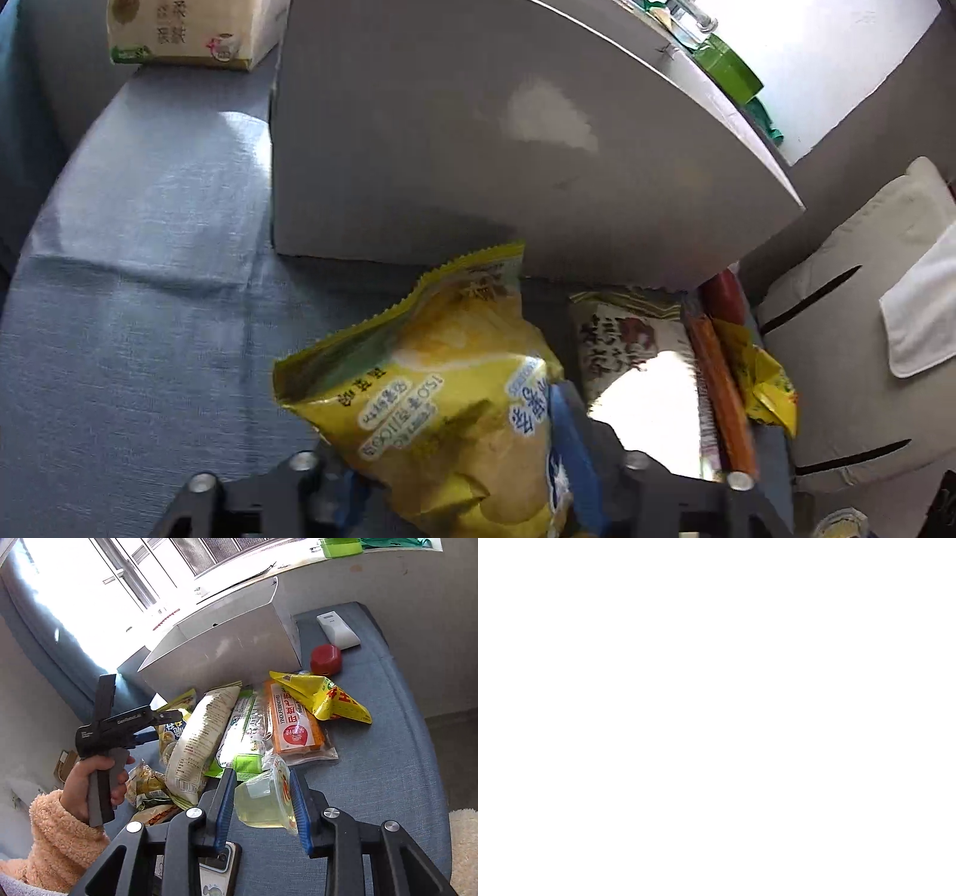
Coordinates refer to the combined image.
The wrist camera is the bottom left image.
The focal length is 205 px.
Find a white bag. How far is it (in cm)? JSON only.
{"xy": [198, 738], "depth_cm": 25.0}
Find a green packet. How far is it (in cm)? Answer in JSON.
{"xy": [245, 725], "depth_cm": 26.4}
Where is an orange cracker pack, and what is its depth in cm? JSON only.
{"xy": [294, 725], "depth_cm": 22.4}
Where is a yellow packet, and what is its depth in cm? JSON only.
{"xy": [324, 699], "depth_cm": 19.5}
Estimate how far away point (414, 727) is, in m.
0.17
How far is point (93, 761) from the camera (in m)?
0.20
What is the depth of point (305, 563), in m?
0.36
